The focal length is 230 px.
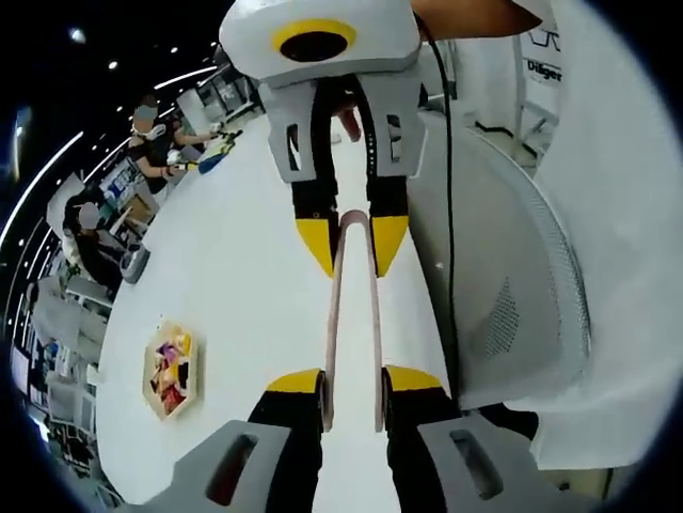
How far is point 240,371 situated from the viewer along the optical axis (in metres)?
0.277

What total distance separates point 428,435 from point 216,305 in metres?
0.438

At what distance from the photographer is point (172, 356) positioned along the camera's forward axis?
256mm

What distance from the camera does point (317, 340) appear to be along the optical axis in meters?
0.354

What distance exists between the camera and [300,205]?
13.6 cm

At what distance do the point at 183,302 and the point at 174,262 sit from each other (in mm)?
192

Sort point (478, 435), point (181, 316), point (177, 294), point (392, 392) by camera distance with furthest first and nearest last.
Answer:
point (177, 294), point (181, 316), point (392, 392), point (478, 435)

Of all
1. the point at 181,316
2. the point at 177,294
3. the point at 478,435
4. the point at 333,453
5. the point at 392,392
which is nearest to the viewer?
the point at 478,435

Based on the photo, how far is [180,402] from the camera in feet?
0.651

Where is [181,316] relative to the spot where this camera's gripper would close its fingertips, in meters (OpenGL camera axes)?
(-0.312, -0.053, -0.210)

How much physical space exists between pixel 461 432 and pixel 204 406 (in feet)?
1.016

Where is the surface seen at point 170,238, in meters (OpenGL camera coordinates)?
(-0.598, 0.078, -0.585)

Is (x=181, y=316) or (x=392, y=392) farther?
(x=181, y=316)

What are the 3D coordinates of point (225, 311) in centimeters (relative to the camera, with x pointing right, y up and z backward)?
(-23.1, -9.3, -37.5)

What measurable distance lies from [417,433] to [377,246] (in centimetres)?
10.8

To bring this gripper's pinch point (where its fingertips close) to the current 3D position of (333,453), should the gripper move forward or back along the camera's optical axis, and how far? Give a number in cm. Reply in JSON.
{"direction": "forward", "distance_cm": 7.2}

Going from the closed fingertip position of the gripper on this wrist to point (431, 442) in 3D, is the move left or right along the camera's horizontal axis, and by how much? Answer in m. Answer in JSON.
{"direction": "right", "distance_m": 0.027}

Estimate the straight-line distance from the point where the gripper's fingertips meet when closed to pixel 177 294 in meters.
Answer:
0.446

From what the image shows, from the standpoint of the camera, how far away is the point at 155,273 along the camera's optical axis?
0.422 meters

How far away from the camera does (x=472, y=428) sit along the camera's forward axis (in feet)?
0.164

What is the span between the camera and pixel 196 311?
0.356 m

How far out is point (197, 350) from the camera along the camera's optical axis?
0.937ft

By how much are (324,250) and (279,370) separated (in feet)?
0.771

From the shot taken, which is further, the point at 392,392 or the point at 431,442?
the point at 392,392

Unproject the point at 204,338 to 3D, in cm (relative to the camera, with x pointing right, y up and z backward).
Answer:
(-24.2, -12.8, -30.9)

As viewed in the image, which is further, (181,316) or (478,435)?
(181,316)

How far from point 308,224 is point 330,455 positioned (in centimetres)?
25.6
